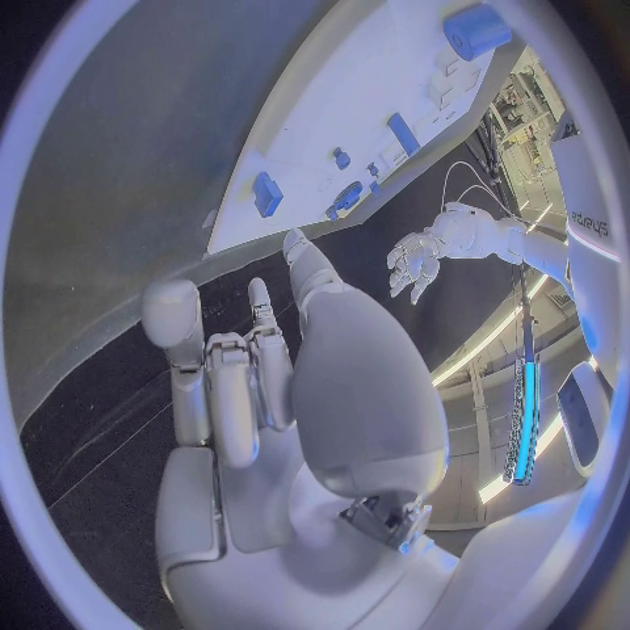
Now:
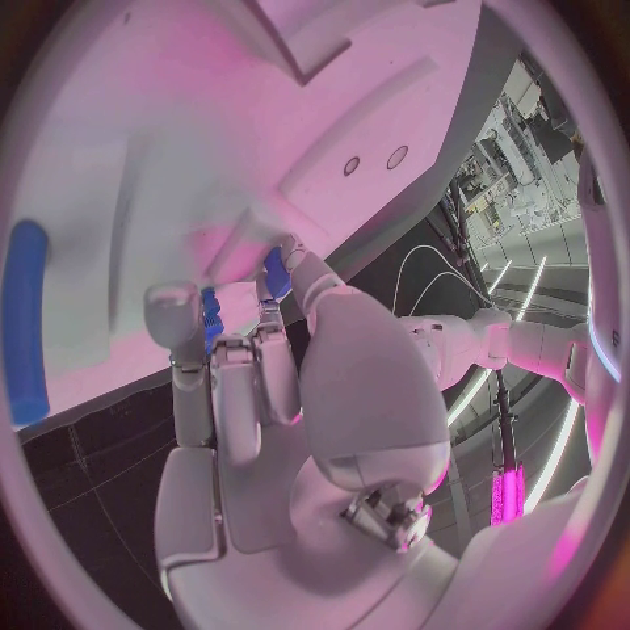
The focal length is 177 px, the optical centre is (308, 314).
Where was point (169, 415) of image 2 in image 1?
[250, 313]
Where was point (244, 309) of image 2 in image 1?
[366, 185]
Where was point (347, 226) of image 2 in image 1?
[422, 143]
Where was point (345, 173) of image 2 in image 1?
[432, 123]
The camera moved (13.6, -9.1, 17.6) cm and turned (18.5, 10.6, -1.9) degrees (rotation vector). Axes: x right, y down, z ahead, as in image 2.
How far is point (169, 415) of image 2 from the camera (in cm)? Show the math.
In image 1: (250, 313)
Lens distortion: too large to triangulate
Estimated depth ≈ 54.3 cm
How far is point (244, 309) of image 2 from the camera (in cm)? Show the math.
In image 1: (366, 185)
Lens distortion: too large to triangulate
Estimated depth ≈ 20.9 cm
